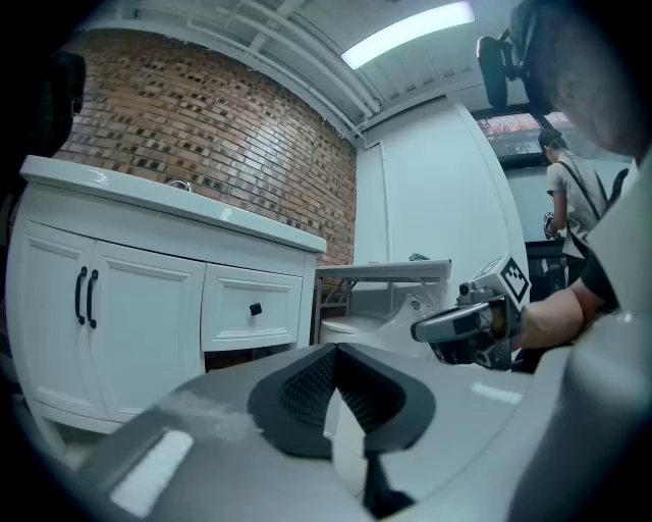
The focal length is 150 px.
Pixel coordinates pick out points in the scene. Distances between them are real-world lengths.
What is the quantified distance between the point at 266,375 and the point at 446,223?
1.304 meters

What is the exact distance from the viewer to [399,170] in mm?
1245

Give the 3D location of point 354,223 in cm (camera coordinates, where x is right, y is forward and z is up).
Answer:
(25.8, 149.4, 39.2)

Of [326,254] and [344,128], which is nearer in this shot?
[326,254]

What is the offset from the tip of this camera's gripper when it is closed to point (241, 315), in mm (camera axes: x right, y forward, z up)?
(-239, 260, -88)

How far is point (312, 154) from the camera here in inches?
45.90

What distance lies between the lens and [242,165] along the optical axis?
0.782 metres

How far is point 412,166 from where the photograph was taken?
1167mm

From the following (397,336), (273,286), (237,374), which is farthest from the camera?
(397,336)

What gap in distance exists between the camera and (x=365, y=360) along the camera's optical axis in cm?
7.9

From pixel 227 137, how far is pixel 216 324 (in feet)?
3.505

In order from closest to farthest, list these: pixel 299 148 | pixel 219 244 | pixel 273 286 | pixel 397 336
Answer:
pixel 219 244
pixel 273 286
pixel 397 336
pixel 299 148

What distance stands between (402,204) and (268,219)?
1189 mm

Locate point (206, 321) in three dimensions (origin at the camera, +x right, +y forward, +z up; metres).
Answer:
(-0.298, 0.306, -0.144)

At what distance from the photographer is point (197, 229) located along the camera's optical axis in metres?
0.303

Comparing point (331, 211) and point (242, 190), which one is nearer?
point (242, 190)

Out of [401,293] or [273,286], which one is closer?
[273,286]

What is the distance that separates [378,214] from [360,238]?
0.278m

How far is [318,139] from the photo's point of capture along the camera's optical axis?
1.226 metres

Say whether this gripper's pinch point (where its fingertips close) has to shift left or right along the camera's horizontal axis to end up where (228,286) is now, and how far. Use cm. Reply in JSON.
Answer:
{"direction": "left", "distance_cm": 26.2}

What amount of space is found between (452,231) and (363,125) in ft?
5.252

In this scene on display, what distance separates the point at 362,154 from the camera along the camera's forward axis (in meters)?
1.588

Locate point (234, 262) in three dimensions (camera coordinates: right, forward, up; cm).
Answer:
(-24.5, 36.9, 0.2)

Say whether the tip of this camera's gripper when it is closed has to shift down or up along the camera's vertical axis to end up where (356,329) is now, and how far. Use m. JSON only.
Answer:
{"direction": "down", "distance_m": 0.279}

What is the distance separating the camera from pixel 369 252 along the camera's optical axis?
135.2 cm

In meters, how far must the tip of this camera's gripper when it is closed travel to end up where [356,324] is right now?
0.775

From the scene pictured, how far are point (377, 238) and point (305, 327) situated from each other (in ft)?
3.487
